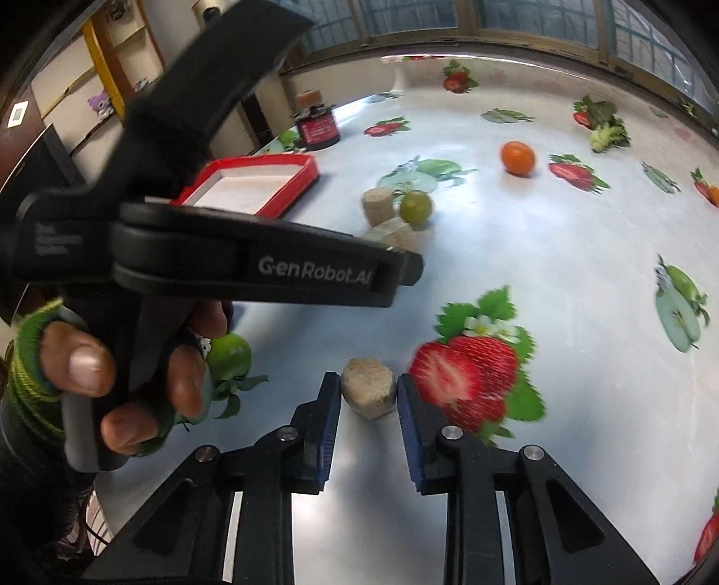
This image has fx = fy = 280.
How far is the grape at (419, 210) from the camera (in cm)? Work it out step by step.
True span ≈ 2.5 cm
Endpoints: (400, 202), (431, 216)
Apparent span = sqrt((431 - 400)^2 + (216 - 202)^2) = 34 px
Depth = focal length * true span / apparent span = 280 * 2.5 / 34 = 20.6 cm
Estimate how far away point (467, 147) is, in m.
0.266
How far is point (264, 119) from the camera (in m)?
1.450
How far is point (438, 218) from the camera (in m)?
0.203
